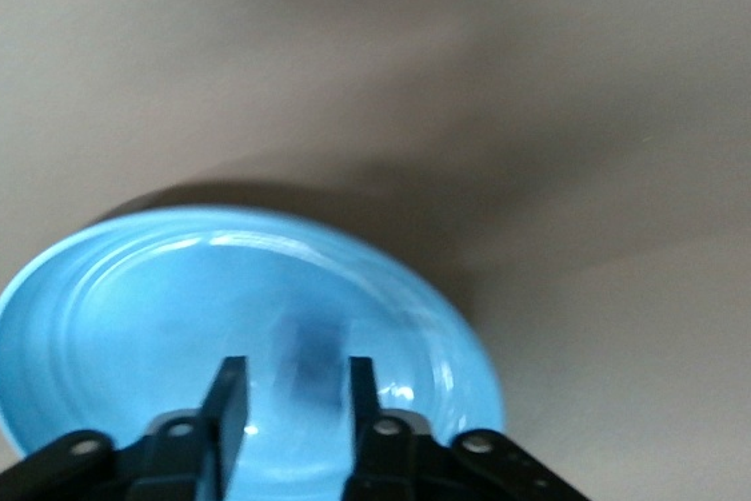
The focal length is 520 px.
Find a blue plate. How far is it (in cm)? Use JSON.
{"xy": [112, 331], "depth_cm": 20.2}
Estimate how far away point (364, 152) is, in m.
0.168
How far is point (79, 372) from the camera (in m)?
0.211
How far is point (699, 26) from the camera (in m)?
0.144
